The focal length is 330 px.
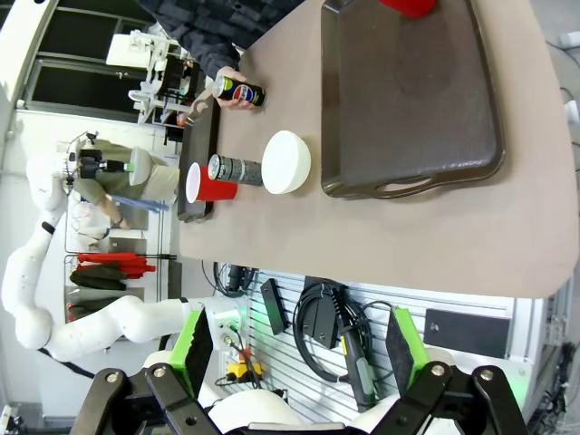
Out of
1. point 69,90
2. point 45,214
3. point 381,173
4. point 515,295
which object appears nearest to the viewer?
point 515,295

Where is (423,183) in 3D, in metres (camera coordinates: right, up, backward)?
(0.159, 0.051, -0.382)

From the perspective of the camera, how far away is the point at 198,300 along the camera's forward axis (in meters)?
1.039

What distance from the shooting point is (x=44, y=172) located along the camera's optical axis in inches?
29.30

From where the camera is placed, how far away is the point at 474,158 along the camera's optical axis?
33.1 cm

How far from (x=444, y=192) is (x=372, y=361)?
0.401 metres

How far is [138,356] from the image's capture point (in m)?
3.417

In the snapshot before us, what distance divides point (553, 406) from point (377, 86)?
986mm

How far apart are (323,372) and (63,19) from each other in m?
4.605

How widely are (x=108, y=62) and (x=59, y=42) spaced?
1.314 metres

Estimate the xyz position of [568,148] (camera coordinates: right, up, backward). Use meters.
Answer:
(0.272, 0.076, -0.239)

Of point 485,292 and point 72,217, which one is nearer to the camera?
point 485,292

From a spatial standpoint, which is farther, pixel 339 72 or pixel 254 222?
pixel 254 222

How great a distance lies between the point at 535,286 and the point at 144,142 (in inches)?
162.67

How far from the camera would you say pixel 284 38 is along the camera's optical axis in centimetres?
67.4

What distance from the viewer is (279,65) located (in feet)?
2.229

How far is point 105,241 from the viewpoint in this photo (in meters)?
3.604

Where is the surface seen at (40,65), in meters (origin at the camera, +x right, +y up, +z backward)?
(-2.994, 1.872, -2.708)

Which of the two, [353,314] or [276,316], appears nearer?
[353,314]

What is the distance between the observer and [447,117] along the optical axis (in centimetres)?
35.8

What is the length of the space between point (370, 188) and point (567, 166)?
0.864ft

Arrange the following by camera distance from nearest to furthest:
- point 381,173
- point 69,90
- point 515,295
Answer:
point 515,295 → point 381,173 → point 69,90

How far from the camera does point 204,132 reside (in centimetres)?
96.4
